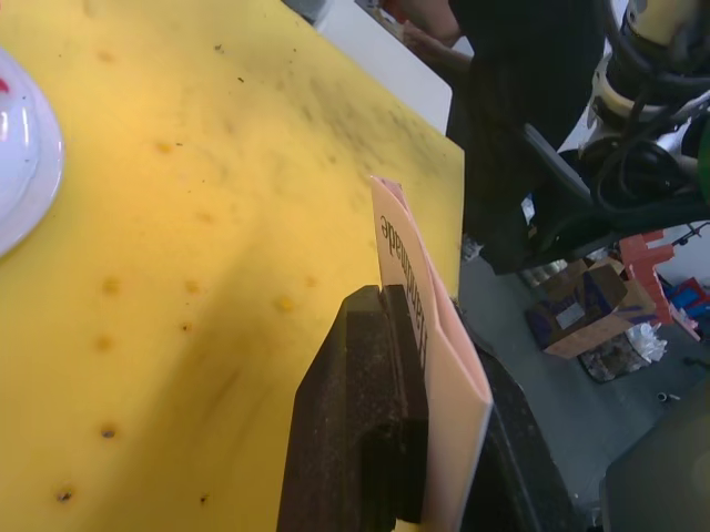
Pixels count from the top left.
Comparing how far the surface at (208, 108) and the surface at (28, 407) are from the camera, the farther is the surface at (208, 108).
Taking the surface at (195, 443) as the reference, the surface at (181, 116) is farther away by 6.9 centimeters.
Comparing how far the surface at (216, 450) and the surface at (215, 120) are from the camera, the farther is the surface at (215, 120).
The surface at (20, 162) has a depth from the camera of 11.2 centimeters.
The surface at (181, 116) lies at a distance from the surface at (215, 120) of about 1.6 centimeters.
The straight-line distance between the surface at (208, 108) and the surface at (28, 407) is 14.0 centimeters.
